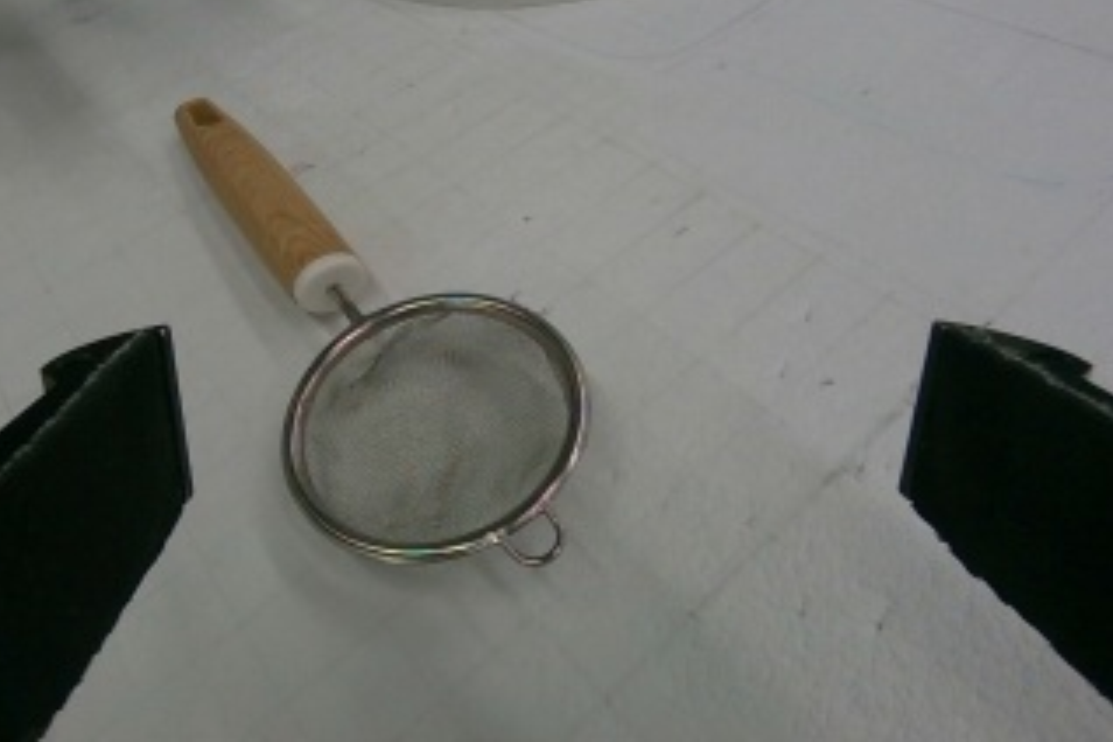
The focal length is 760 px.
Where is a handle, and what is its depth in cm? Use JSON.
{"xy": [288, 232], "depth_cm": 20.7}
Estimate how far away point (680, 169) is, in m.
0.229
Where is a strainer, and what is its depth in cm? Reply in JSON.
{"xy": [439, 414], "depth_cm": 18.4}
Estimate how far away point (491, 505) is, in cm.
16.6
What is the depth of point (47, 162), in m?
0.284
